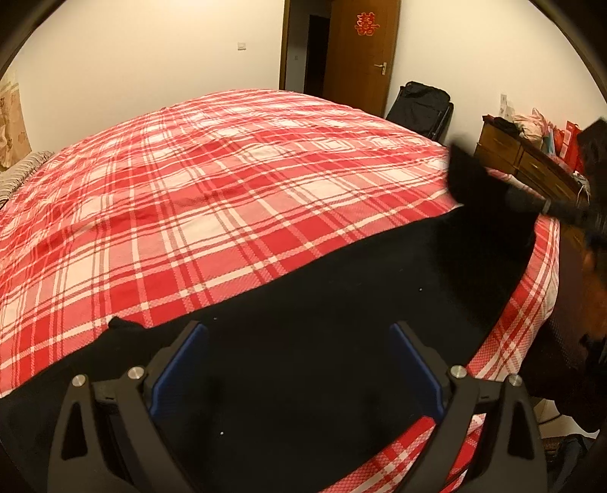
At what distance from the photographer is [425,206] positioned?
0.29 m

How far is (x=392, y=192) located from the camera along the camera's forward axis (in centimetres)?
31.2

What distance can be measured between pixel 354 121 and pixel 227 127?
0.41 metres

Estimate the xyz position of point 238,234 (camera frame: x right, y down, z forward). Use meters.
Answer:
(-0.062, -0.026, 0.243)

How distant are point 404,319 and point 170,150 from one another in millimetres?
536

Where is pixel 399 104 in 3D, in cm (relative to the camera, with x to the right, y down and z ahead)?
(103.0, -154.1, 177.7)

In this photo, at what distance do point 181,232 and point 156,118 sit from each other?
2.887 feet

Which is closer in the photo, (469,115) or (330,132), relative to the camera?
(330,132)

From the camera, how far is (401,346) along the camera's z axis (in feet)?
0.30

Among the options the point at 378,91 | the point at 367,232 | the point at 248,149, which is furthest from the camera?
the point at 378,91

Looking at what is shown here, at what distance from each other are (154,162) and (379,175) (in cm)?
43.5

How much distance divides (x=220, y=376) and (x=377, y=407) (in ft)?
0.34

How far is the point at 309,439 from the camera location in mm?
109

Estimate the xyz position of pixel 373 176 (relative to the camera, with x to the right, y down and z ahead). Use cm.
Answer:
(12.6, -13.4, 34.8)

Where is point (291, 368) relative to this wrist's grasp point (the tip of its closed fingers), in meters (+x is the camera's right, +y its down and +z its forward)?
(-0.003, 0.036, 0.008)

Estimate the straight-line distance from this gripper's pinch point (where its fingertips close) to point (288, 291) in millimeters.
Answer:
47

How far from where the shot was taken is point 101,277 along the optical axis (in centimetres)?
18.0

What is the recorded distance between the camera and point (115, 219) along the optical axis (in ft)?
0.80

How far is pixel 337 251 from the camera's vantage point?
20.6cm

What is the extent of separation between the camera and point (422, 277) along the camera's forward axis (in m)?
0.19

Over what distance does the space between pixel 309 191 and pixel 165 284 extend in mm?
210

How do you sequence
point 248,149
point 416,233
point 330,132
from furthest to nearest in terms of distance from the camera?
point 330,132 → point 248,149 → point 416,233

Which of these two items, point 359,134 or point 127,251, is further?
point 359,134

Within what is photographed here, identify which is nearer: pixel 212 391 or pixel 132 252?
pixel 212 391

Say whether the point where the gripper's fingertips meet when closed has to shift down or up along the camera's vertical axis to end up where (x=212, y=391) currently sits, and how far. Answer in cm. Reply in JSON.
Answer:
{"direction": "down", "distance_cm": 4.9}

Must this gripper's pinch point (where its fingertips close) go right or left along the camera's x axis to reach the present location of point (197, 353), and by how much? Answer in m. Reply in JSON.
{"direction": "left", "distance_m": 0.048}

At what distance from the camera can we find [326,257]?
0.661ft
